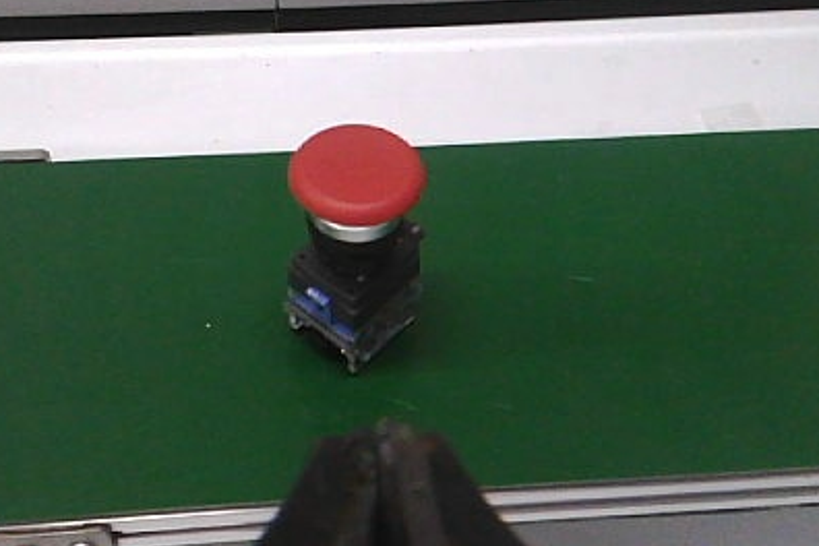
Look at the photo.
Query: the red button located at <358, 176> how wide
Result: It measures about 3.8 cm.
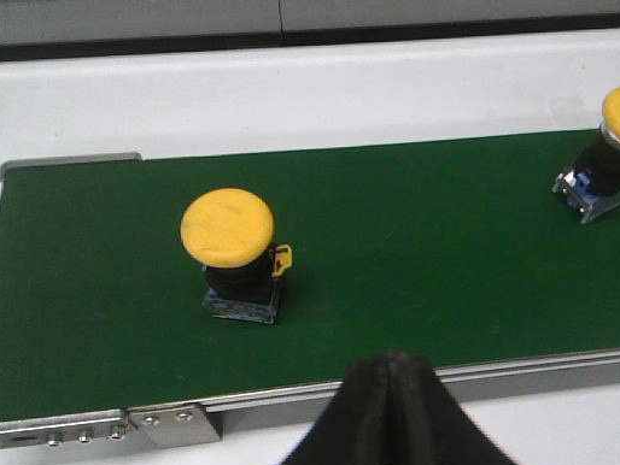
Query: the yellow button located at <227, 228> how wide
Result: It measures about 3.7 cm.
